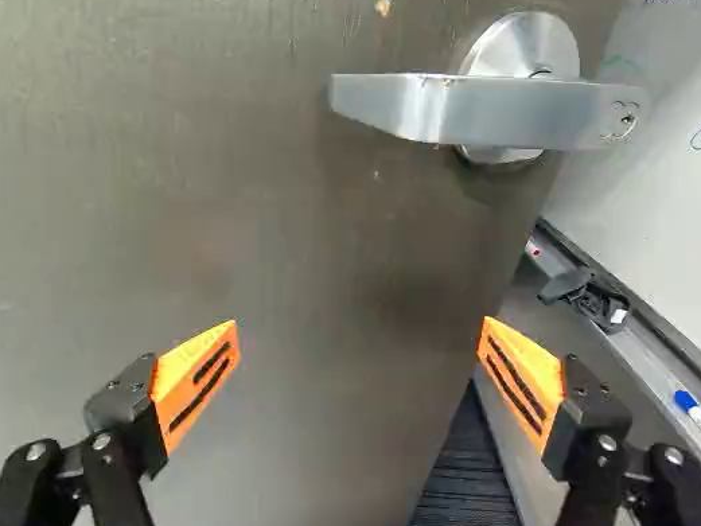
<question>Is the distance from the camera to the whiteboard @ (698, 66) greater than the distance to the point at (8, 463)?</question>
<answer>yes</answer>
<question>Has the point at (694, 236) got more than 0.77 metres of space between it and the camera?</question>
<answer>no</answer>
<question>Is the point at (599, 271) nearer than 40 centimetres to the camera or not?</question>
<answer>no</answer>
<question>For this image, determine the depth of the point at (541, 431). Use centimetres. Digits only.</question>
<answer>12.7</answer>
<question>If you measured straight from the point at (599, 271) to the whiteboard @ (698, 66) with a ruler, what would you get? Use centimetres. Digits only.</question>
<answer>38.6</answer>
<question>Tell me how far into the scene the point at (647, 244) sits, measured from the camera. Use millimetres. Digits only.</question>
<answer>567</answer>
